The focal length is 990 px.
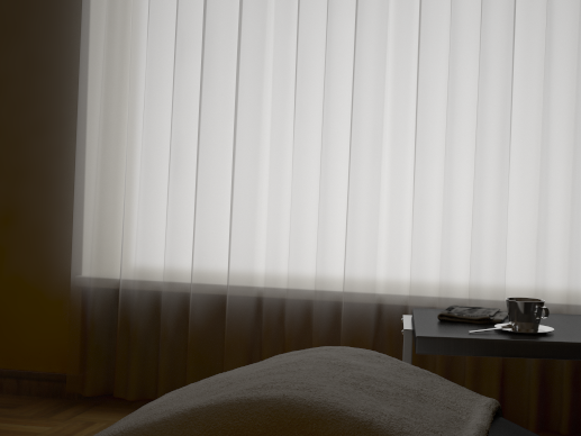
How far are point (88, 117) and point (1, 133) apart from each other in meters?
0.41

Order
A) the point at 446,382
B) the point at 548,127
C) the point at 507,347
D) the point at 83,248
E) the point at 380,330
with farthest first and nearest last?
the point at 83,248, the point at 380,330, the point at 548,127, the point at 507,347, the point at 446,382

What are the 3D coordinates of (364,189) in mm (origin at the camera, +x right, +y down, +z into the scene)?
(264, -102, 3505)

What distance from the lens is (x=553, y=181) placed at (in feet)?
11.0

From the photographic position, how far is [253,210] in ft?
11.8

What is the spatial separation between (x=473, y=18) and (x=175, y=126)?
1.14 metres

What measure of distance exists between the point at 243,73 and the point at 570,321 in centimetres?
154

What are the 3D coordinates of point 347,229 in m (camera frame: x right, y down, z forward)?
(0.20, 0.04, 3.50)

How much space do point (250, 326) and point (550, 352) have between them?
1512 mm

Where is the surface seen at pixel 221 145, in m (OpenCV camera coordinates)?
(-0.25, -0.27, 3.66)

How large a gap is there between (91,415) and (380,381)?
6.47 feet

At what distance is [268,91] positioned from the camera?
3.62 metres

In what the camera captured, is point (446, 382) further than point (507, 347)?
No

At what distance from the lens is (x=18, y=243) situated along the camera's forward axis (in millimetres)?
3956

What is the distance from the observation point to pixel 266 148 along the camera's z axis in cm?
363

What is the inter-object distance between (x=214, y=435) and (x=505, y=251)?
74.3 inches

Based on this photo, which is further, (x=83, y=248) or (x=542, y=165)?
(x=83, y=248)

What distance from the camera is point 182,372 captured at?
373 cm

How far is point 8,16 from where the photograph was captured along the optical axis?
3.94 m

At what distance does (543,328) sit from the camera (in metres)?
2.50

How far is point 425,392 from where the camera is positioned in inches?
78.5

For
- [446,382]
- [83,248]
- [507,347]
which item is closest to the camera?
[446,382]
